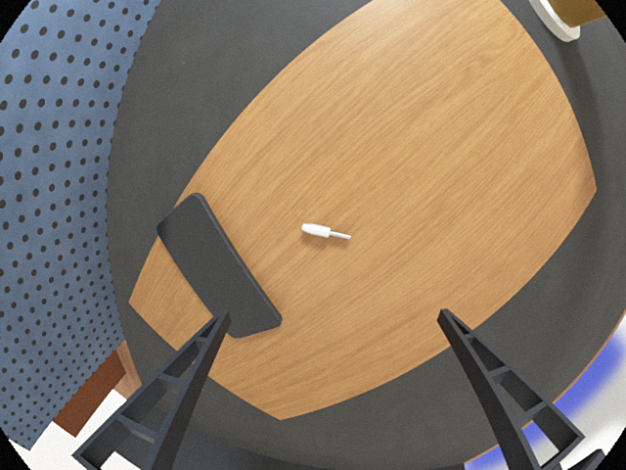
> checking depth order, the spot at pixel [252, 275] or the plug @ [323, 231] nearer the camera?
The plug @ [323, 231]
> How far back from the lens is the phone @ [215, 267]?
205 millimeters
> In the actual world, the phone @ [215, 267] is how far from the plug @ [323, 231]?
111 millimeters
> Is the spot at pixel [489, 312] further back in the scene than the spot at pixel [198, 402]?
No
